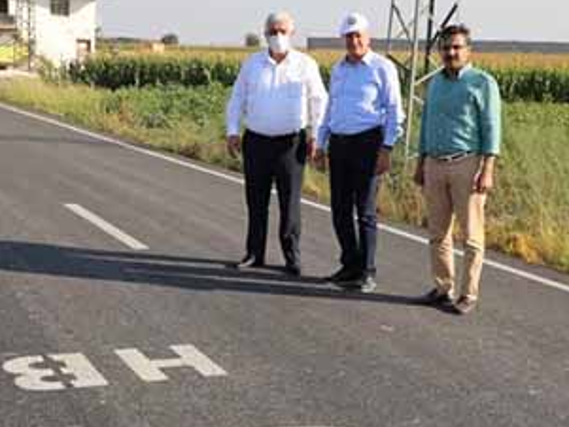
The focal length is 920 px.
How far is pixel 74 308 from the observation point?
5.71 meters

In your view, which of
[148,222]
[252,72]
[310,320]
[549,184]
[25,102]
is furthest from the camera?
[25,102]

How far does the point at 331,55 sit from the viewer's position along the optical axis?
47819mm

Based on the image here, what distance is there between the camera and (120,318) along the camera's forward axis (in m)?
5.57

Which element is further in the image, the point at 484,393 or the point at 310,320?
the point at 310,320

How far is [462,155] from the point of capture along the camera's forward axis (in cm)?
616

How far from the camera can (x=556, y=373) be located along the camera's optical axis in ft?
16.4

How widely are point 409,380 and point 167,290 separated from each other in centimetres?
213

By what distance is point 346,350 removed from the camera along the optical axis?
17.0ft

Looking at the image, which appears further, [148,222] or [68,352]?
[148,222]

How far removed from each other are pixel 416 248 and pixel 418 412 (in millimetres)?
4068

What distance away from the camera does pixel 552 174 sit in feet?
36.8

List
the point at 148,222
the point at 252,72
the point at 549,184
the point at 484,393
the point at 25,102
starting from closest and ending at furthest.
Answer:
the point at 484,393, the point at 252,72, the point at 148,222, the point at 549,184, the point at 25,102

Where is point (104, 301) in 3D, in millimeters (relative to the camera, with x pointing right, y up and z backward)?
(-1173, -574, -5920)

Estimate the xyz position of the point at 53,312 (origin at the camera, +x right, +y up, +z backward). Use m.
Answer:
(-1.43, -0.62, -5.61)

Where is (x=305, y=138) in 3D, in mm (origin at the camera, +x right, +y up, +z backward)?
(154, 569, -7063)

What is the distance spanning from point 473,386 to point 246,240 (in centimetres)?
333

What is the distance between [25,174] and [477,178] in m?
6.99

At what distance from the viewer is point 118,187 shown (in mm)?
10739

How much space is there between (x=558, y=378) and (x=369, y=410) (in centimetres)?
119

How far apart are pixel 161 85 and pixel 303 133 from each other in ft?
103

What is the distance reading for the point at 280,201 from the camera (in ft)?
23.4

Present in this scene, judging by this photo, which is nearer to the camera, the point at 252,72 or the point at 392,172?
the point at 252,72
